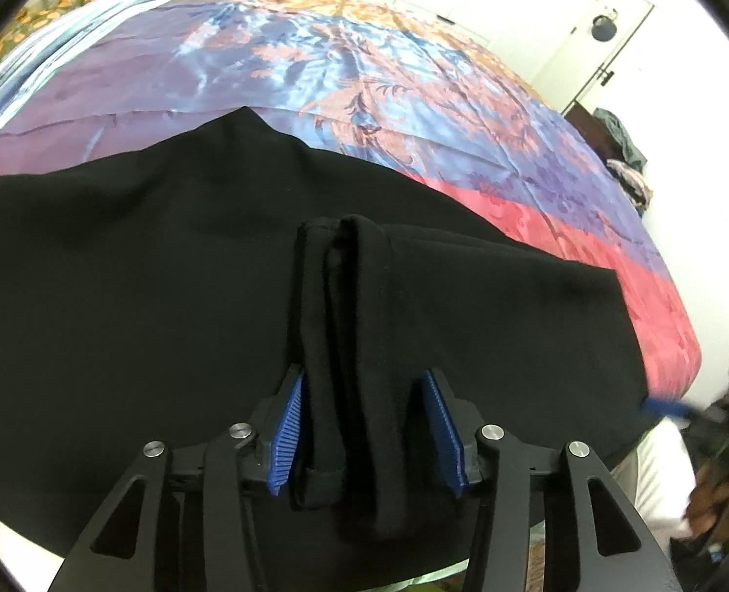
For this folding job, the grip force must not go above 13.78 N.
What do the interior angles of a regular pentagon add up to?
The interior angles of a regular pentagon add up to 540 degrees.
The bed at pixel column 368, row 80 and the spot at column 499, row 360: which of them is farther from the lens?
The bed at pixel column 368, row 80 is deeper.
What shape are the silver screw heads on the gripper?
Round
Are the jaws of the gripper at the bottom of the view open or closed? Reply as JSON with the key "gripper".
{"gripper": "open"}
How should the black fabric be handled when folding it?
Grasp it gently near an edge and move it slowly so that it doesn't bunch up.
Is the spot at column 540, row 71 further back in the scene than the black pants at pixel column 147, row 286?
Yes
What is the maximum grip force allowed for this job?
13.78 N
